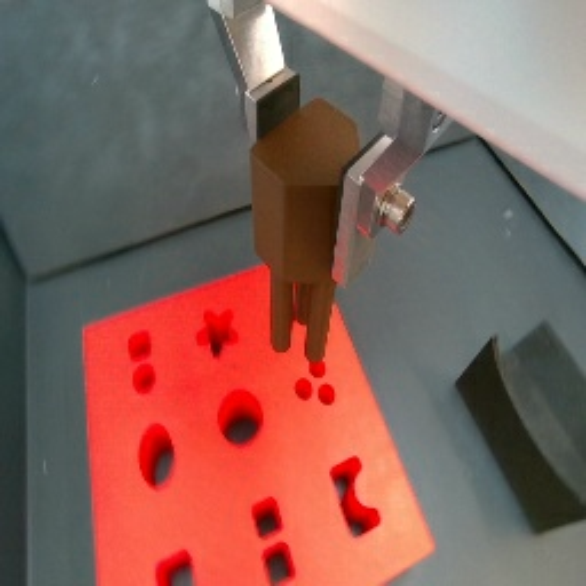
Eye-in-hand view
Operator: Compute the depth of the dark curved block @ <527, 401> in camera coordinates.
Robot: about 0.359 m
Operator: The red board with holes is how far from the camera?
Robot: about 0.278 m
